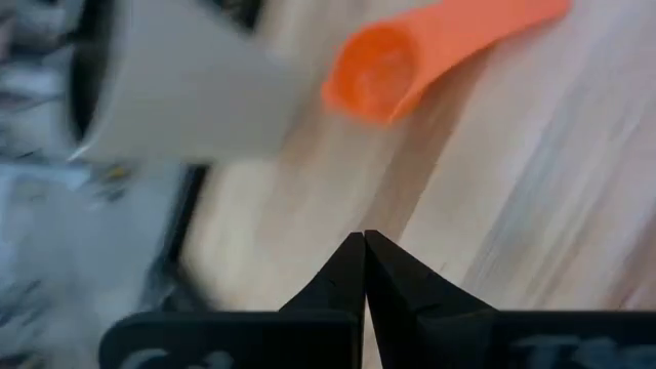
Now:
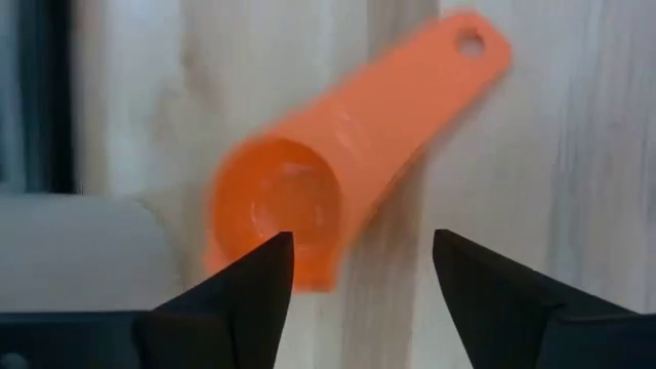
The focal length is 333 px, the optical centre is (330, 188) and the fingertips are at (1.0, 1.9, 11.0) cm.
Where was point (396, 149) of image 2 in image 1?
[465, 40]
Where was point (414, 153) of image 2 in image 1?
[481, 50]
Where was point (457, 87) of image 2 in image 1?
[521, 15]
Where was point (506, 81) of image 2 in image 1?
[559, 25]
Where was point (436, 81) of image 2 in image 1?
[508, 7]
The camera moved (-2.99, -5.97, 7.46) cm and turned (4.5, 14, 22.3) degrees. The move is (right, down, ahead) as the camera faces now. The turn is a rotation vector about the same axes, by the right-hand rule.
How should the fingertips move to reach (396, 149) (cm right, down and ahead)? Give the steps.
In image 1: (465, 40)
Lens distortion: small
Corrected for the turn = (465, 40) rotated by (-4.5, -14, -22.3) degrees = (321, 54)
Parallax in y = 54 - 149 = -95 px
Pixels from centre = 54 - 188 = -134 px
Depth = (focal length * move down - pixels from centre * move ahead) / parallax = (333 * (-5.97) - (-134) * 7.46) / (-95) = (-1988.01 - (-999.64)) / (-95) = -988.37 / (-95) = 10.4 cm
Right of the camera = (x - centre x) * depth / focal length = (396 - 330) * 10.4 / 333 = 2.1 cm
Down from the camera = (y - centre y) * depth / focal length = (149 - 188) * 10.4 / 333 = -1.2 cm
Offset = (right, down, depth) - fingertips = (2.1, -1.2, 10.4) - (1.0, 1.9, 11.0) = (1.1, -3.1, -0.6) cm
Between the fingers? no
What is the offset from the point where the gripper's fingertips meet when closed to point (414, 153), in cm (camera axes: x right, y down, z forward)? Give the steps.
In image 1: (481, 50)
Lens distortion: small
Corrected for the turn = (481, 50) rotated by (-4.5, -14, -22.3) degrees = (338, 58)
Parallax in y = 58 - 153 = -95 px
Pixels from centre = 58 - 188 = -130 px
Depth = (focal length * move down - pixels from centre * move ahead) / parallax = (333 * (-5.97) - (-130) * 7.46) / (-95) = (-1988.01 - (-969.8)) / (-95) = -1018.21 / (-95) = 10.7 cm
Right of the camera = (x - centre x) * depth / focal length = (414 - 330) * 10.7 / 333 = 2.7 cm
Down from the camera = (y - centre y) * depth / focal length = (153 - 188) * 10.7 / 333 = -1.1 cm
Offset = (right, down, depth) - fingertips = (2.7, -1.1, 10.7) - (1.0, 1.9, 11.0) = (1.7, -3.0, -0.3) cm
Between the fingers? no
